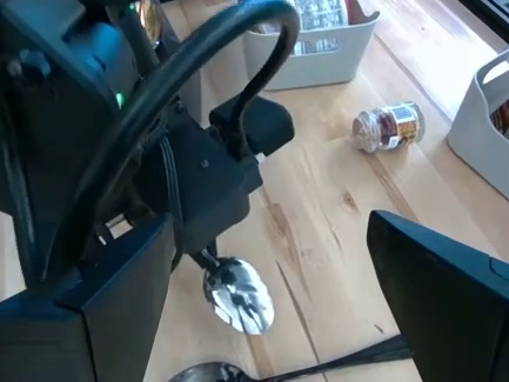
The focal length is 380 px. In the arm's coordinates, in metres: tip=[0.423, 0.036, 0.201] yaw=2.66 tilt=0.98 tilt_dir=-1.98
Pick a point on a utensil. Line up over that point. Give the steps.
Utensil: pixel (235, 289)
Spot straight below the gripper: (287, 357)
Gap right in the picture ≈ -0.033 m
Gap up in the picture ≈ 0.038 m
Picture right, in the arm's axes = (cos(yaw), sin(yaw)) = (cos(2.66), sin(2.66)) = (-0.886, 0.463)
Picture up, in the arm's axes = (-sin(yaw), cos(yaw)) = (-0.463, -0.886)
Move = gap right × picture right + gap up × picture up = -0.033 × (-0.886, 0.463) + 0.038 × (-0.463, -0.886) = (0.012, -0.049) m
Target = tip + move = (0.423, 0.036) + (0.012, -0.049) = (0.435, -0.013) m
Distance to move = √(0.012² + (-0.049)²) = 0.050 m
Already lined up (within 0.02 m)? 0.050 ≥ 0.02, so no
